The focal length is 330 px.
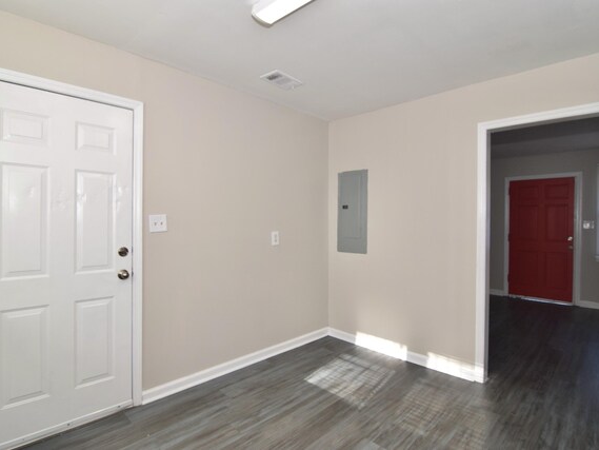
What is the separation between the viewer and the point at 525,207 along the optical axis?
6.04 metres

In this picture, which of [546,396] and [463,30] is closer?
[463,30]

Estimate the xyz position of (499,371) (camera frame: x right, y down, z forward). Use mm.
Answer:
(1868, 1366, 3049)

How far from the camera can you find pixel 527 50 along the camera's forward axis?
7.53ft

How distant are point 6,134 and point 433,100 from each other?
331cm

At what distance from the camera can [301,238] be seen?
3.72m

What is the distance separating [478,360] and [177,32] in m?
3.47

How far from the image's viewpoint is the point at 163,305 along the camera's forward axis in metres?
2.61

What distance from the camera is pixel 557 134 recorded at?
14.6ft

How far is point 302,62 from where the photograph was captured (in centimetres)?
252

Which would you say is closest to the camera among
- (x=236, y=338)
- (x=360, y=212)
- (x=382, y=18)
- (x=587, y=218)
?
(x=382, y=18)

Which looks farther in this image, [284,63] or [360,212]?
[360,212]

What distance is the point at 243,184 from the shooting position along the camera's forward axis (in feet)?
10.3

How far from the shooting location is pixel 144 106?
2.49 m

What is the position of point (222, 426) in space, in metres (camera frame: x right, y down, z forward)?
(-0.53, 1.38, 2.26)

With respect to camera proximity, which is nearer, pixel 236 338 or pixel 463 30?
pixel 463 30

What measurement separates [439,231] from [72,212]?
9.85 feet

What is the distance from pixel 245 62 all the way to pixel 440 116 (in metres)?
1.85

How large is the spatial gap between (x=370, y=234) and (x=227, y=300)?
5.51 ft

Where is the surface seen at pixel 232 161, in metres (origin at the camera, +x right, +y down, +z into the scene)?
(-0.62, -0.58, 3.04)

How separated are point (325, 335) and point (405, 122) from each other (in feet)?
8.49

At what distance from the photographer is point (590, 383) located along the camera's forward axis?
9.25 feet

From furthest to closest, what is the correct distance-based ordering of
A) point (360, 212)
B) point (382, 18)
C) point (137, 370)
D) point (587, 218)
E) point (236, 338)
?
point (587, 218)
point (360, 212)
point (236, 338)
point (137, 370)
point (382, 18)
